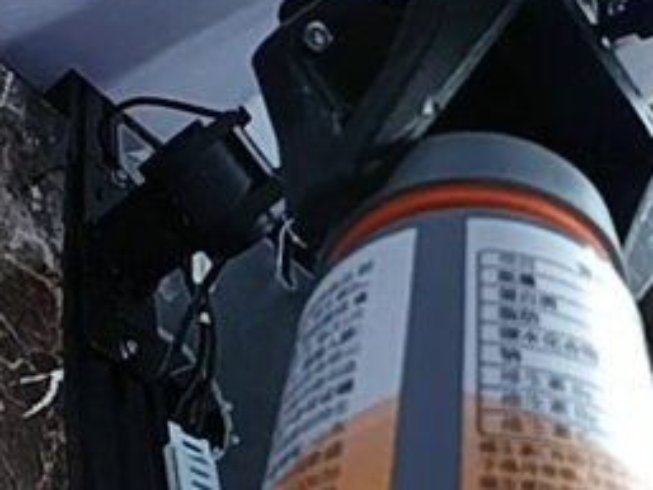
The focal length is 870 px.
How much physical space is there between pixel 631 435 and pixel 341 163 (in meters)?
0.067

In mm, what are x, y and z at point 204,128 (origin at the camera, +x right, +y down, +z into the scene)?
(-78, -73, 551)

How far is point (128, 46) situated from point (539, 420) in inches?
28.70

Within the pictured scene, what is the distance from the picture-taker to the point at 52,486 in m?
0.443

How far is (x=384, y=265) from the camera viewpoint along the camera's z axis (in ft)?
0.377

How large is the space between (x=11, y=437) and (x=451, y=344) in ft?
1.315

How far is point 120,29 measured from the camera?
2.446 feet

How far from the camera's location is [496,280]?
0.348ft

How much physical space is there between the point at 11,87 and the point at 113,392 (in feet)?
0.857

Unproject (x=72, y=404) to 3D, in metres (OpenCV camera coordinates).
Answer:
(-0.151, 0.096, 0.499)

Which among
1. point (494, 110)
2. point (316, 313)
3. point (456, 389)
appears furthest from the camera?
point (494, 110)

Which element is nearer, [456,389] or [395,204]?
[456,389]

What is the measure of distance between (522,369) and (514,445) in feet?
0.039

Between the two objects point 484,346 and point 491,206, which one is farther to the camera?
point 491,206

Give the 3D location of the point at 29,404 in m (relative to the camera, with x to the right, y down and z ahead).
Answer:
(-0.166, 0.091, 0.467)

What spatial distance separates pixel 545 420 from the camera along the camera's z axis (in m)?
0.087

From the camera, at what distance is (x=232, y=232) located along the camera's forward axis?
0.564 metres

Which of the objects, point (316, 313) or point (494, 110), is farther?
point (494, 110)

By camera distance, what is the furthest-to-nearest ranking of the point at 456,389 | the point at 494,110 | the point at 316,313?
the point at 494,110, the point at 316,313, the point at 456,389

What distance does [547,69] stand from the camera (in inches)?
7.43

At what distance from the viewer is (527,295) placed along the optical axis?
0.104 m

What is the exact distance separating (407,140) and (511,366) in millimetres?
59

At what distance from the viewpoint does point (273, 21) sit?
0.775m
